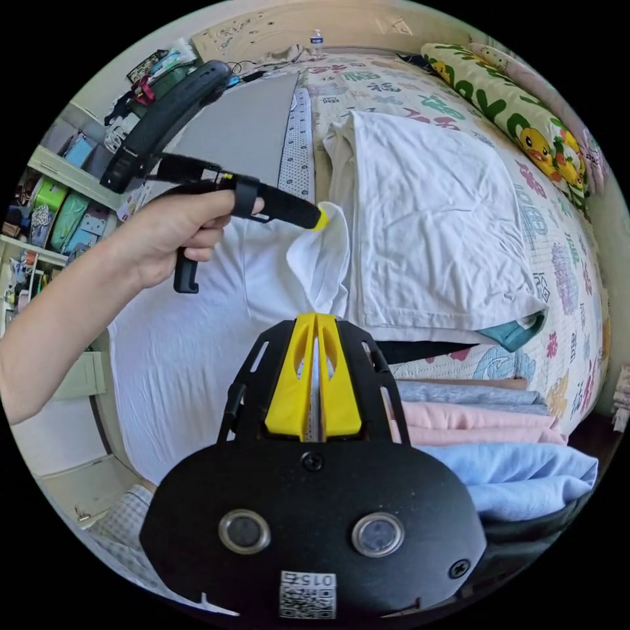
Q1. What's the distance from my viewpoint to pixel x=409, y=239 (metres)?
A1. approximately 0.238 m

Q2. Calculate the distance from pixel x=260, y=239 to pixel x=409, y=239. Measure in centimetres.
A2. approximately 26.4 cm

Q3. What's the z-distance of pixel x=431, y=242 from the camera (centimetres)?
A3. approximately 22.9 cm

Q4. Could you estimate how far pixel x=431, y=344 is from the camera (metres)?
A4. approximately 0.275 m

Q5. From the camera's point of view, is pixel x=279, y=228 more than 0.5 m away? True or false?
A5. false

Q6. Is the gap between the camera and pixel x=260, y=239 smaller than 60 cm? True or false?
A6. true

